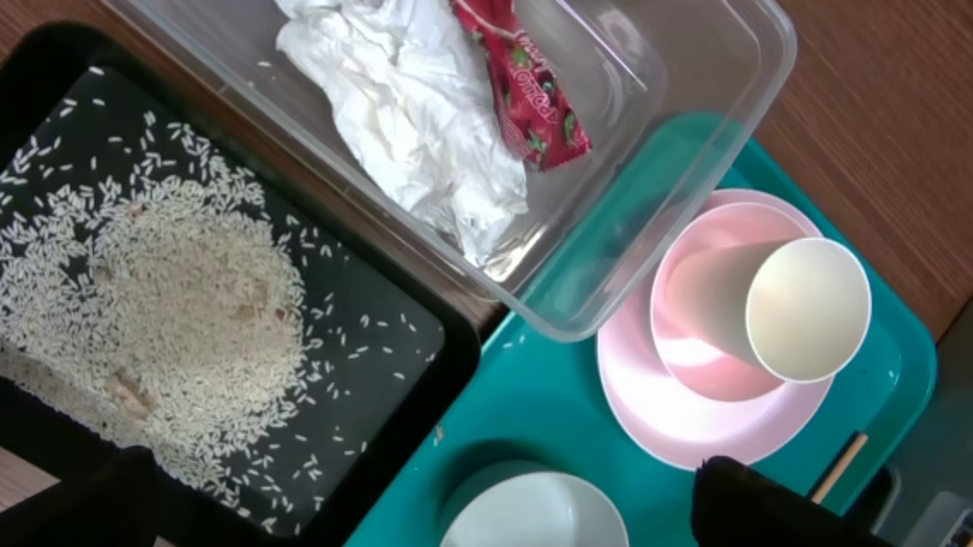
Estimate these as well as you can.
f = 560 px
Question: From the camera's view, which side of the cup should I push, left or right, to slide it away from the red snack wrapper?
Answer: left

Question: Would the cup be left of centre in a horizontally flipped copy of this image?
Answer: yes

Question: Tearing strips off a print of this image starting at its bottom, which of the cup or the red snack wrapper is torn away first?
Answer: the cup

